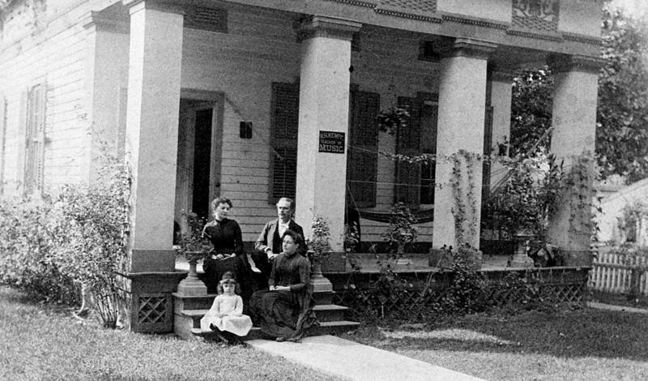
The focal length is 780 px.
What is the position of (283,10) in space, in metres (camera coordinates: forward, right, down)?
(10.01, -0.53, -2.32)

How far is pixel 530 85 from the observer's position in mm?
22031

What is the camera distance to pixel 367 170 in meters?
13.6

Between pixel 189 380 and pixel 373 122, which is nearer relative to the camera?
pixel 189 380

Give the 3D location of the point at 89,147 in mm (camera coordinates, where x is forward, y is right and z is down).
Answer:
(11312, -3412, -619)

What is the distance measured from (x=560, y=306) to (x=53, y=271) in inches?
314

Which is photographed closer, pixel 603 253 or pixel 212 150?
pixel 212 150

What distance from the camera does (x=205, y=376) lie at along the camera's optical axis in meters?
7.21

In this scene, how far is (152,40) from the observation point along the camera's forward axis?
9203 mm

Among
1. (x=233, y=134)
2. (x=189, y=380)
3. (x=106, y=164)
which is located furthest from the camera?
(x=233, y=134)

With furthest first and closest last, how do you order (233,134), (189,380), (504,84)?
(504,84) > (233,134) > (189,380)

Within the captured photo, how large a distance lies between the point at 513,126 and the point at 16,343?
53.7ft

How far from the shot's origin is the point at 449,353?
891 centimetres

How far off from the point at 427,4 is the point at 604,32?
42.5ft

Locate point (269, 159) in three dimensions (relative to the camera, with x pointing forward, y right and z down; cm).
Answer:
(1269, -89, -51)

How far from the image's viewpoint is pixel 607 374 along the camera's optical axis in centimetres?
817

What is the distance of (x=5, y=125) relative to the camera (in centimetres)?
1609

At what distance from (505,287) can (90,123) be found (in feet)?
22.1

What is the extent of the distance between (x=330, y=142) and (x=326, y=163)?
0.94ft

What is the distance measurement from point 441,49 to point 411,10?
973 mm

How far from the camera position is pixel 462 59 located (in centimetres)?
1162

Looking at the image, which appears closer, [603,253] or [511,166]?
[511,166]

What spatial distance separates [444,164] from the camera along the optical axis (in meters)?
11.7
